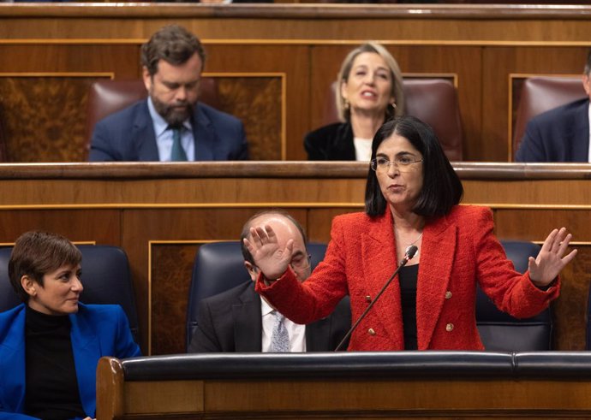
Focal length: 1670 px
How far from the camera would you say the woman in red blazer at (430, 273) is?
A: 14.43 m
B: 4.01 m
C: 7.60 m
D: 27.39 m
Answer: B
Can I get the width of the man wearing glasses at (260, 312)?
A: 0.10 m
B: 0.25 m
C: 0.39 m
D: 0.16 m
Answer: C
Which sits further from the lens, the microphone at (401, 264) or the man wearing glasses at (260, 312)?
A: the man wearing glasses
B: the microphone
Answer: A
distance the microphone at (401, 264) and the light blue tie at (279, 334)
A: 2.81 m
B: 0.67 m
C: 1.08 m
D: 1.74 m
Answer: B
